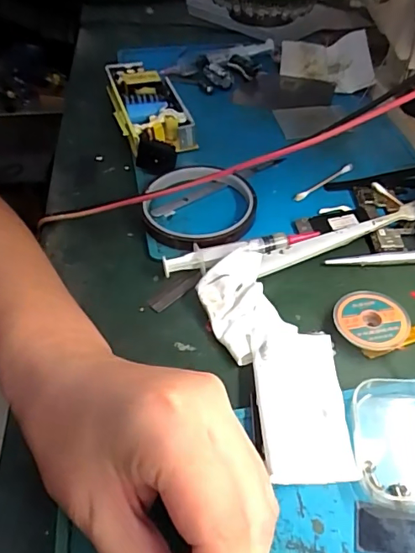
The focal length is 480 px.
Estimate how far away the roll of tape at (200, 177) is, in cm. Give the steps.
Opposite edges: (140, 202), (257, 201)
Real size: about 8.7 cm
Size in the image = sqrt((257 - 140)^2 + (202 - 201)^2) = 117 px
Depth = focal length * real size / size in the image = 480 * 8.7 / 117 = 35.7 cm
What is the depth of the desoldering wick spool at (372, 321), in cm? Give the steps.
Opposite edges: (333, 321), (410, 321)
Real size: about 4.8 cm
Size in the image = 410 - 333 = 77 px
Depth = focal length * real size / size in the image = 480 * 4.8 / 77 = 29.9 cm
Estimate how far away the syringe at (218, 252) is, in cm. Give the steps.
Opposite edges: (162, 264), (318, 235)
Real size: about 10.9 cm
Size in the image = sqrt((318 - 162)^2 + (264 - 235)^2) = 159 px
Depth = focal length * real size / size in the image = 480 * 10.9 / 159 = 32.9 cm
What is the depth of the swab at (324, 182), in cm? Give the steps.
Opposite edges: (294, 200), (352, 165)
Real size: about 5.8 cm
Size in the image = sqrt((352 - 294)^2 + (200 - 165)^2) = 68 px
Depth = focal length * real size / size in the image = 480 * 5.8 / 68 = 40.9 cm
